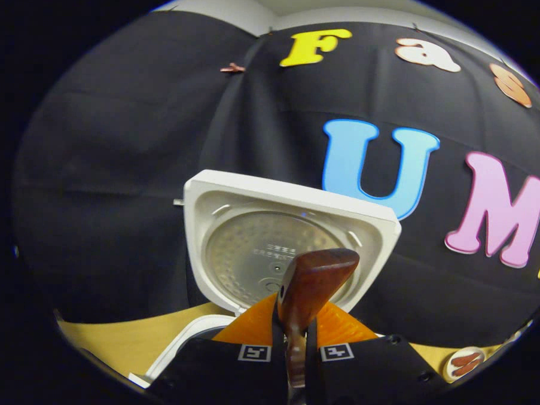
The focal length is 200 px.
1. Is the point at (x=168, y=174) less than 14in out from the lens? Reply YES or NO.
NO
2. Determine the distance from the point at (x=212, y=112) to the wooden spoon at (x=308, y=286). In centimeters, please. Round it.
~86cm
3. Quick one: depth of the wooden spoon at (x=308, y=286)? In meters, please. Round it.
~0.08m
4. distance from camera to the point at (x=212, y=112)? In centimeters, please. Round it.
~73cm
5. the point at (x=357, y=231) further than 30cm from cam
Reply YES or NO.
NO
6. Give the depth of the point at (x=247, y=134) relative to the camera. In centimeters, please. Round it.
~68cm
